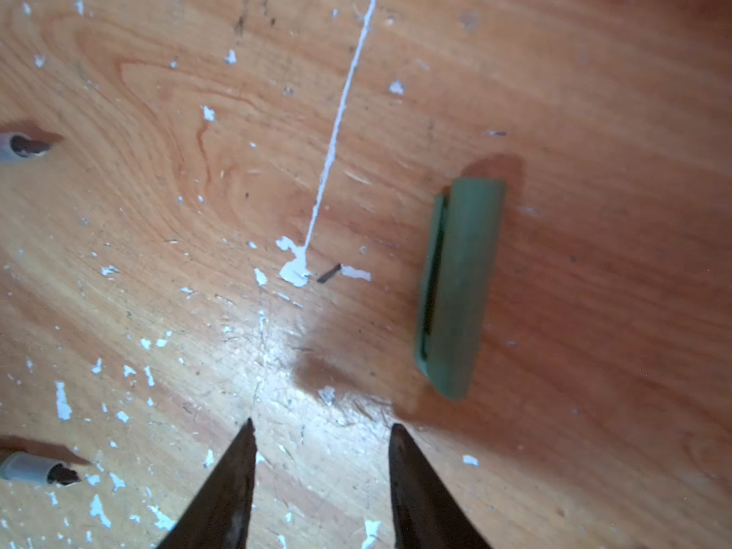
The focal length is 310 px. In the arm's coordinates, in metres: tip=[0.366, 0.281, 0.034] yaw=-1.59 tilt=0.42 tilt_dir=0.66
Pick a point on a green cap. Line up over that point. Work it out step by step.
Green cap: pixel (457, 284)
Spot straight below the gripper: (337, 411)
Gap right in the image ≈ 0.036 m
Gap up in the image ≈ 0.048 m
Image right, in the arm's axes = (cos(yaw), sin(yaw)) = (cos(-1.59), sin(-1.59)) = (-0.019, -1.000)
Image up, in the arm's axes = (-sin(yaw), cos(yaw)) = (1.000, -0.019)
Move = gap right × image right + gap up × image up = 0.036 × (-0.019, -1.000) + 0.048 × (1.000, -0.019) = (0.047, -0.037) m
New position = tip + move = (0.366, 0.281) + (0.047, -0.037) = (0.413, 0.244) m
Distance to move = √(0.047² + (-0.037)²) = 0.060 m
Lined up before moving (within 0.02 m)? 0.060 ≥ 0.02, so no
